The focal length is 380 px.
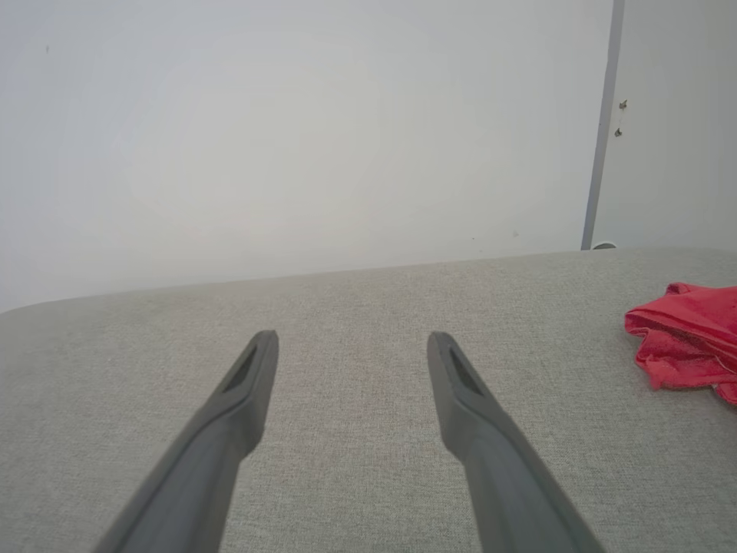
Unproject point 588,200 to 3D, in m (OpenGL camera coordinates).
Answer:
(0.331, 0.114, -0.585)

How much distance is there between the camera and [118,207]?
0.619m

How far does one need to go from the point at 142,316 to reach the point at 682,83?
0.758 meters

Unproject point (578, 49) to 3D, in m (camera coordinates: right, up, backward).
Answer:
(0.269, 0.292, -0.489)

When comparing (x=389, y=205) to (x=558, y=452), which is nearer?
(x=558, y=452)

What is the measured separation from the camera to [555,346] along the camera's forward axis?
0.296 metres

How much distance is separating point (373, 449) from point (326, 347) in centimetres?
11.0

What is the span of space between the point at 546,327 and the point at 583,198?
1.177 feet

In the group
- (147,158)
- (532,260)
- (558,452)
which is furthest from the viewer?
(147,158)

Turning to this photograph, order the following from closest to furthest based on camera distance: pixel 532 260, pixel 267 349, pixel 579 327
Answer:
pixel 267 349 → pixel 579 327 → pixel 532 260

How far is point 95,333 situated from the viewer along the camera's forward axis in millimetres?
418

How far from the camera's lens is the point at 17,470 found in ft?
0.852

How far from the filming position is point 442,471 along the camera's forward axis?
0.220 meters

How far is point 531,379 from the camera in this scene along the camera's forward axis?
27.0cm

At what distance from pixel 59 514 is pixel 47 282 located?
0.646m

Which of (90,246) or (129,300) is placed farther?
(90,246)

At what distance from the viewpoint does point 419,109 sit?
1.771 ft

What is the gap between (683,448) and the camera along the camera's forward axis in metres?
0.213

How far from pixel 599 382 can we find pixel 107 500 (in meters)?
0.337

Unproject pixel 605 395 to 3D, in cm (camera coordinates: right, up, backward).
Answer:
(15.3, -7.8, -25.0)

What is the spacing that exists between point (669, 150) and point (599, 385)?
1.542ft

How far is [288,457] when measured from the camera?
0.241 metres

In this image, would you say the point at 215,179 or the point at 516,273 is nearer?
the point at 516,273
